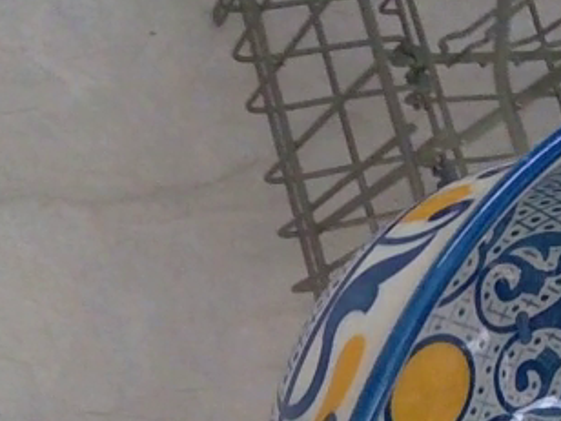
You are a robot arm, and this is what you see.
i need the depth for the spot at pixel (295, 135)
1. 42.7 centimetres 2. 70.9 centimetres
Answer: 1
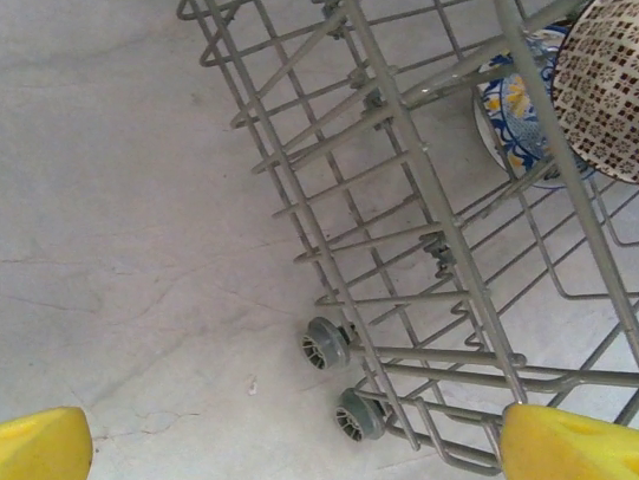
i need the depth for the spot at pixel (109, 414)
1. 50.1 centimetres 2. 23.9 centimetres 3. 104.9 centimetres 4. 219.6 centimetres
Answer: 2
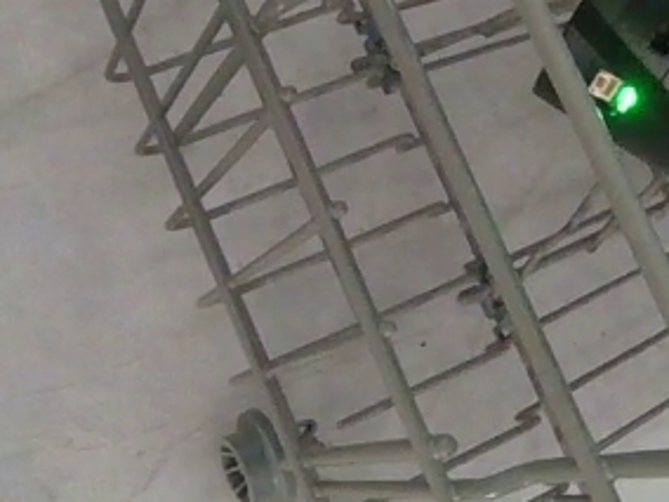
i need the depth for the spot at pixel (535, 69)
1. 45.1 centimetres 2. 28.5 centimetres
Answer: 1
